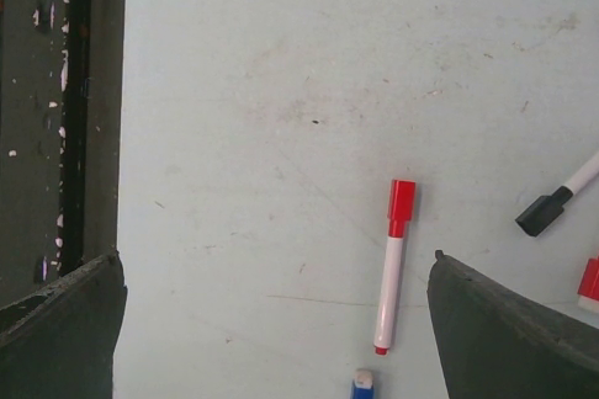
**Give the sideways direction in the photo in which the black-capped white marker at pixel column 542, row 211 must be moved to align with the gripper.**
Left.

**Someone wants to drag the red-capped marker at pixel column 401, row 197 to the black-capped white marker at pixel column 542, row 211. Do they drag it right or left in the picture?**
Right.

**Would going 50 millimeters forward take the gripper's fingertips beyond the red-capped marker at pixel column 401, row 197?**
No.

